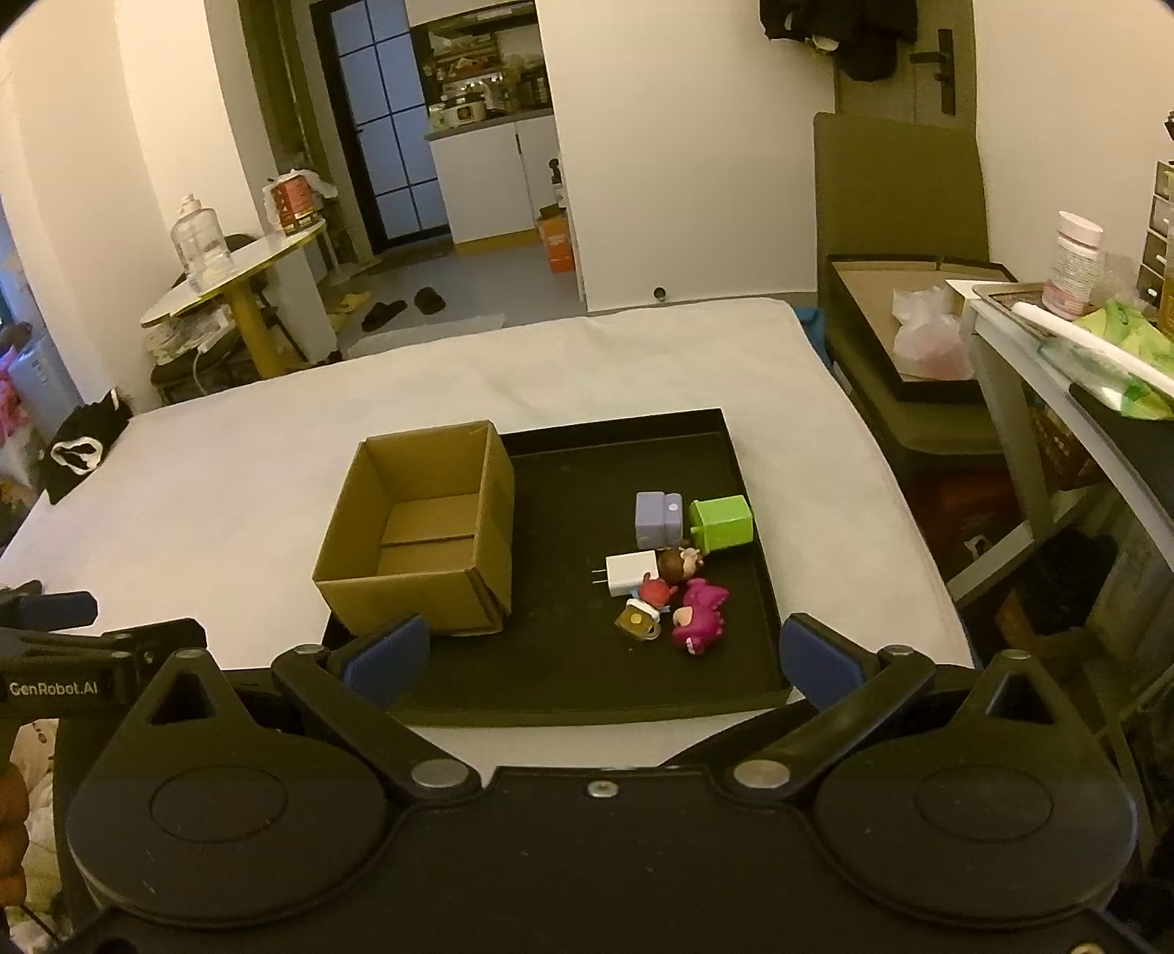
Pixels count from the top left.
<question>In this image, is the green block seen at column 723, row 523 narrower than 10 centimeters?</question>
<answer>Yep</answer>
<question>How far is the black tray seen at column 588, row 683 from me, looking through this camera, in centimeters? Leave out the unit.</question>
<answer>42.7</answer>
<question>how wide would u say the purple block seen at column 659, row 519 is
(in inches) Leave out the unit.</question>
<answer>1.7</answer>
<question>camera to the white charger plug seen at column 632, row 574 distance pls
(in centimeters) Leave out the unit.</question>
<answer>48.3</answer>
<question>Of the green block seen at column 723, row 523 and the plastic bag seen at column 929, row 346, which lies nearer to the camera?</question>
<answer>green block</answer>
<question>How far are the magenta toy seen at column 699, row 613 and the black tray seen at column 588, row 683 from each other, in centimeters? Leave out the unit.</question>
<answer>10.8</answer>
